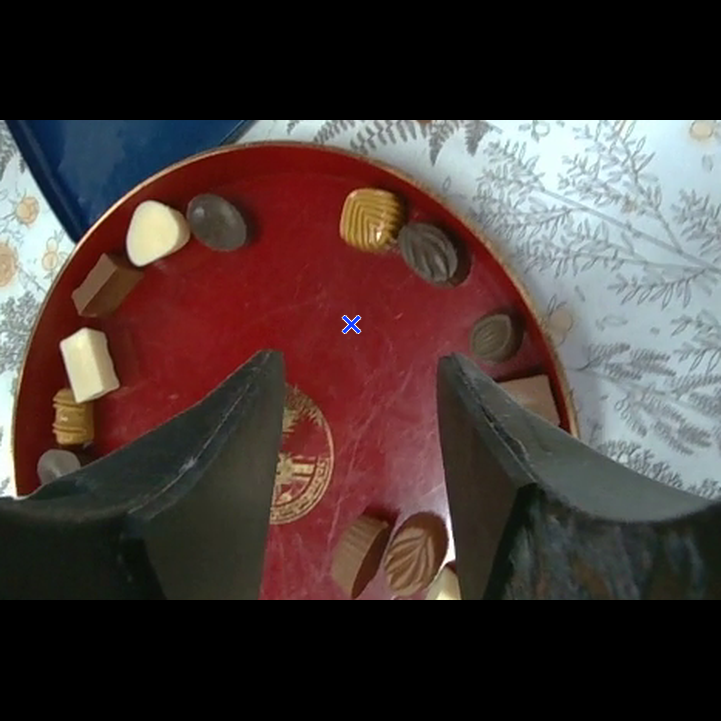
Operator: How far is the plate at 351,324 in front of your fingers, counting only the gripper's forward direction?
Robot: Approximately 4.3 inches.
